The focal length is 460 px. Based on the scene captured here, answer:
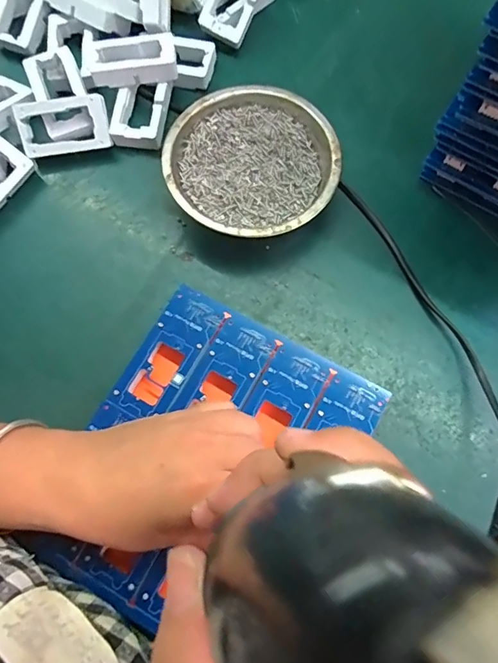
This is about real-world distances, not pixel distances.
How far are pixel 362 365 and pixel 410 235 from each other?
116 millimetres

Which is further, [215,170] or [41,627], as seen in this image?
[215,170]

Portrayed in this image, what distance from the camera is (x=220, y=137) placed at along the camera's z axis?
352 millimetres

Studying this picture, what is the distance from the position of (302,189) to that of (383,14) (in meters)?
0.231

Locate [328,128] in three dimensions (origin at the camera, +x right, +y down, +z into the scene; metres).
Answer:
(0.060, -0.152, 0.341)

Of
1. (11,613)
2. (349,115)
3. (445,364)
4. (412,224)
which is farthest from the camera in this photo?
(349,115)

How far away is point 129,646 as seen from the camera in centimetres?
21.1

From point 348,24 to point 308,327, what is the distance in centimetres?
30.1

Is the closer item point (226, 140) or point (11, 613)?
point (11, 613)

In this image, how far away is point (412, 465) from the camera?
0.997 ft

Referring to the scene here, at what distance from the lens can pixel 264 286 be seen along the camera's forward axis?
1.124 ft

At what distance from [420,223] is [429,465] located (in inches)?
7.32

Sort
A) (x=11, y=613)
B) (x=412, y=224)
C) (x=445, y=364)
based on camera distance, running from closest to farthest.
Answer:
1. (x=11, y=613)
2. (x=445, y=364)
3. (x=412, y=224)

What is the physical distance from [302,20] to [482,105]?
0.220 m

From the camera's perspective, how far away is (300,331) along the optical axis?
1.095ft

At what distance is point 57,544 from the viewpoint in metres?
0.270

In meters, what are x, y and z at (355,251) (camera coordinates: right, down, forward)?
(0.084, -0.063, 0.356)

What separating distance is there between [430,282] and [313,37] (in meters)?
0.256

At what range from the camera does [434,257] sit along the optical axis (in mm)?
353

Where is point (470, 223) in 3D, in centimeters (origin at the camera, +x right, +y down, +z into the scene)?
(17.4, -8.5, 35.8)

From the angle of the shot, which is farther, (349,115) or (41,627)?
(349,115)

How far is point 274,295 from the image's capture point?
34.1 cm

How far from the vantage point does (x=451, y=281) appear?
0.345m
